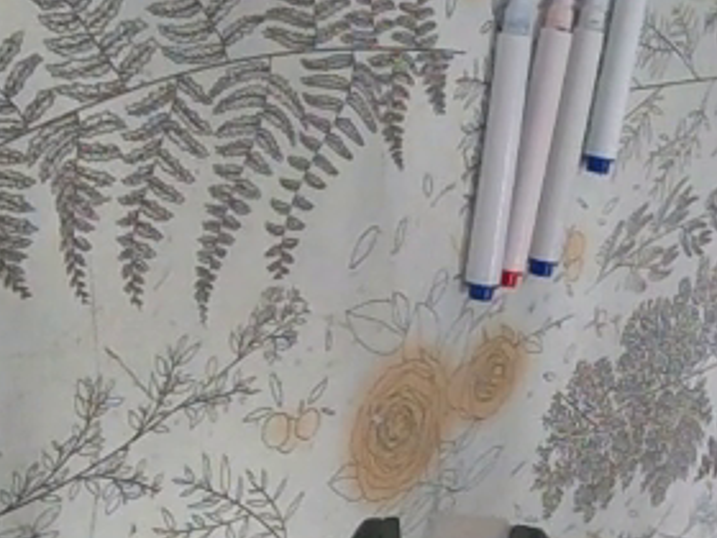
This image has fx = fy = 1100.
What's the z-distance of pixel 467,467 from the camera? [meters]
about 0.334 meters
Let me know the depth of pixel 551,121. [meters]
about 0.306 meters
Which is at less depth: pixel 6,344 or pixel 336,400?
pixel 6,344
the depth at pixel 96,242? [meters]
about 0.218 meters
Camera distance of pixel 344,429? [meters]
about 0.287 meters
